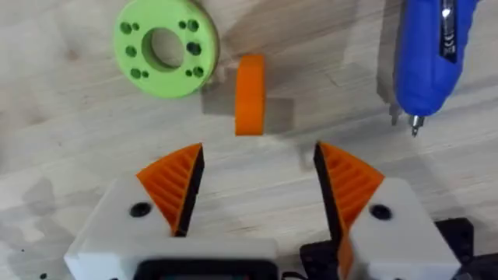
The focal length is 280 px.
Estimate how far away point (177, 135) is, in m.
0.306
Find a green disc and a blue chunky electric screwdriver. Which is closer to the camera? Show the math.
Green disc: at (168, 82), depth ≈ 25.9 cm
Blue chunky electric screwdriver: at (436, 23), depth ≈ 20.4 cm
Depths: 20.4 < 25.9
Closer: blue chunky electric screwdriver
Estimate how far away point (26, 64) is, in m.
0.280
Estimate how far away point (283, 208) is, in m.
0.344
